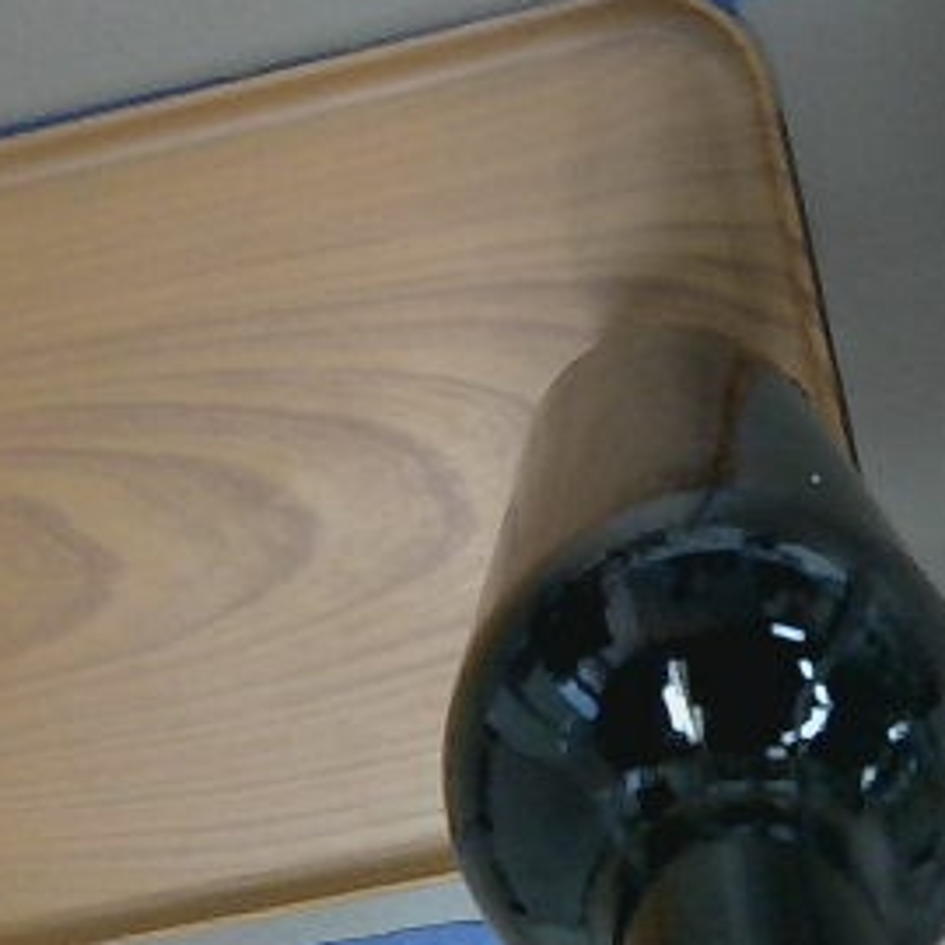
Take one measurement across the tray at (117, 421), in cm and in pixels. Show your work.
Actual span ≈ 22.5 cm
Edge pixels: (192, 97), (389, 885)
Apparent span = √((389 − 192)² + (885 − 97)²) = 812 px
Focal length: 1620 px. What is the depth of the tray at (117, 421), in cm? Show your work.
Depth = focal length × actual span ÷ apparent span = 1620 × 22.5 ÷ 812 = 44.9 cm
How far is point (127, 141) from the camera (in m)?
0.438
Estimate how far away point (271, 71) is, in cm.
43.1
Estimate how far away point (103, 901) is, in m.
0.467
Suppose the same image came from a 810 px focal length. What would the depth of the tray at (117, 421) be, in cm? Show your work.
Depth = focal length × actual span ÷ apparent span = 810 × 22.5 ÷ 812 = 22.4 cm
